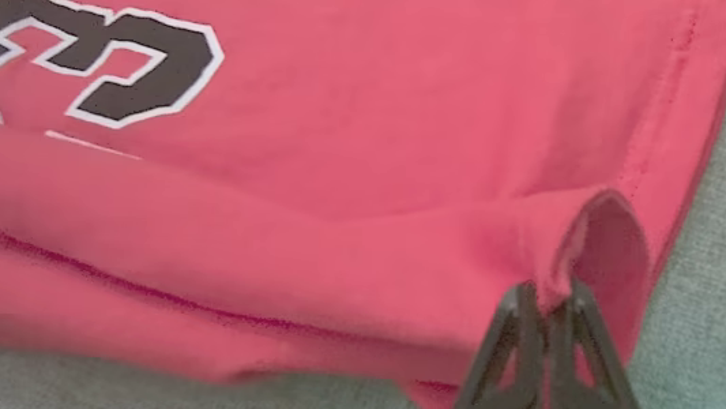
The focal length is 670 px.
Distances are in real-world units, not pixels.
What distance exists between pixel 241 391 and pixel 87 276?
0.046 metres

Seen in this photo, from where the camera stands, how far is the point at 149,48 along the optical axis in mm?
219

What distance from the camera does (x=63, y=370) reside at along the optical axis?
0.576ft

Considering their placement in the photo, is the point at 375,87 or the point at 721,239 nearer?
the point at 721,239

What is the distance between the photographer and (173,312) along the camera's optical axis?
161mm

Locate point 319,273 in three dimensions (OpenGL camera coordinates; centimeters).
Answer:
(-0.8, -1.4, -14.3)

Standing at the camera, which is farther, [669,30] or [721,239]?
[669,30]

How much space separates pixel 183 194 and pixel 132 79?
57mm

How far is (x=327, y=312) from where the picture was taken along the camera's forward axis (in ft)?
0.456

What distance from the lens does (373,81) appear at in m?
0.191

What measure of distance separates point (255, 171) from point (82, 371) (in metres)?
0.061

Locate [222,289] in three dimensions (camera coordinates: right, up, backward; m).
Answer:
(-0.029, -0.018, -0.152)

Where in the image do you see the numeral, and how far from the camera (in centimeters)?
[74, 51], 22.4 centimeters

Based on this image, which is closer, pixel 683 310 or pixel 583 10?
pixel 683 310

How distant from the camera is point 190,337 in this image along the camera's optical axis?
6.15 inches

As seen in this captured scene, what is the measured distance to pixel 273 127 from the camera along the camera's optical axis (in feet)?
0.622

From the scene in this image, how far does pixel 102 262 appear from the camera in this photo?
170 millimetres

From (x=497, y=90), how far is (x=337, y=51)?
50mm
